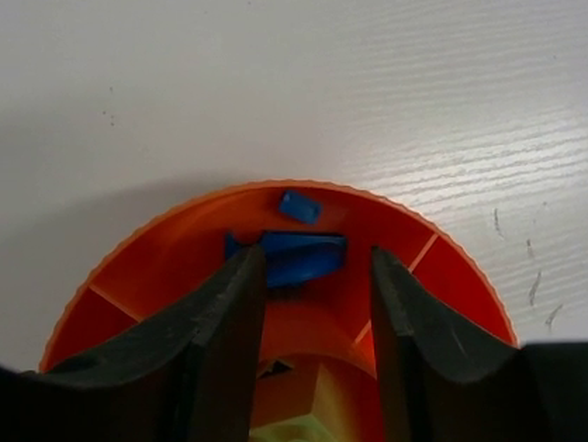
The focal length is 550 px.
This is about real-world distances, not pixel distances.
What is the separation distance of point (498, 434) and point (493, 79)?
0.25 metres

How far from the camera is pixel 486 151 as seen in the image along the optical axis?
261 mm

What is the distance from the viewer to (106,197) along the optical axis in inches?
9.86

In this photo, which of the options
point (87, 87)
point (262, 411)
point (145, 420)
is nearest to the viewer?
point (145, 420)

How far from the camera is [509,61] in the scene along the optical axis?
25.8 centimetres

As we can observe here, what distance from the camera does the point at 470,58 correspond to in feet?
0.84

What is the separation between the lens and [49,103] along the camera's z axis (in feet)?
0.81

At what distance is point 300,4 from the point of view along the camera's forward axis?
250mm

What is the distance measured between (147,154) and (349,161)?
9.2cm

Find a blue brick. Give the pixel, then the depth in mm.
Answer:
[303,261], 195 mm

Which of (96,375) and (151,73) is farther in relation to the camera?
(151,73)

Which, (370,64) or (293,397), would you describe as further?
(370,64)

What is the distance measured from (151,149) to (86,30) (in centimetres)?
5.9

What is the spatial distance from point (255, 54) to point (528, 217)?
154 mm

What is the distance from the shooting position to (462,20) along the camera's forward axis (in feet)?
0.84

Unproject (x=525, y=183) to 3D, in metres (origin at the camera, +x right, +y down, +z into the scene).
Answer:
(0.114, -0.018, 0.263)

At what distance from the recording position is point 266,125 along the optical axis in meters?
0.25

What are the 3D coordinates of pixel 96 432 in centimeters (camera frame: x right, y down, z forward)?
(-1.8, 2.0, 5.4)
